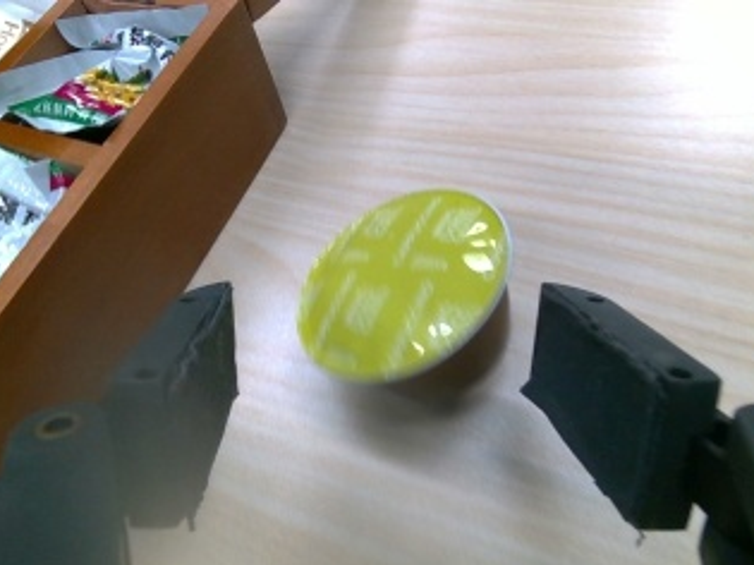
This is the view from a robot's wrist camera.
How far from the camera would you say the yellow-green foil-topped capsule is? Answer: 0.122m.
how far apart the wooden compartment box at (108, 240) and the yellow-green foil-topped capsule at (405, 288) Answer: 0.078m.
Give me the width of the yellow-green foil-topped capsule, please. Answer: 0.058m.
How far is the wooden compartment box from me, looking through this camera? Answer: 0.136m.
